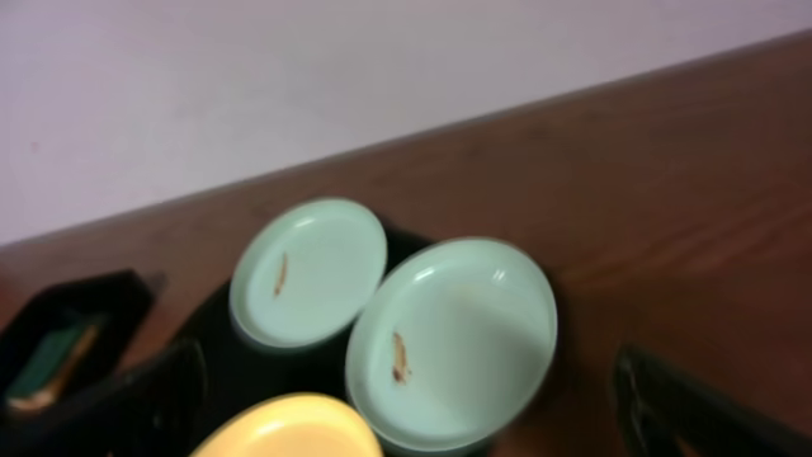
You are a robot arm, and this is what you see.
left/right + up/down from the tool axis to the yellow plate at (302, 424)
A) 0.085 meters left / 0.224 meters down B) 0.085 meters left / 0.224 meters up C) 0.085 meters right / 0.224 meters down D) 0.085 meters right / 0.224 meters up
A)
How far ahead of the fingertips, along the gripper's axis, is the yellow plate at (302, 424)?
A) 0.089 meters B) 0.173 meters C) 0.046 meters
B)
